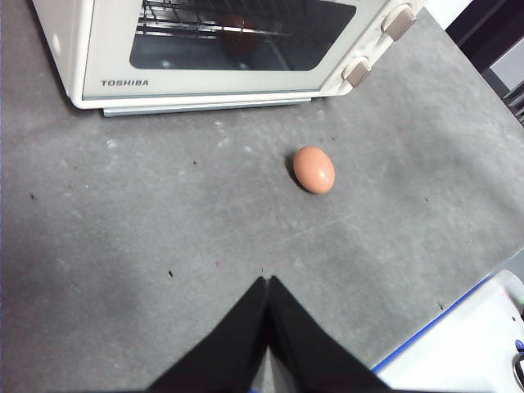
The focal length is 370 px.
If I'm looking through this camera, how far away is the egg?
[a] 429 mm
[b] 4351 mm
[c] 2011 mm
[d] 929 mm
a
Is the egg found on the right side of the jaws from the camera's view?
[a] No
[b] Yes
b
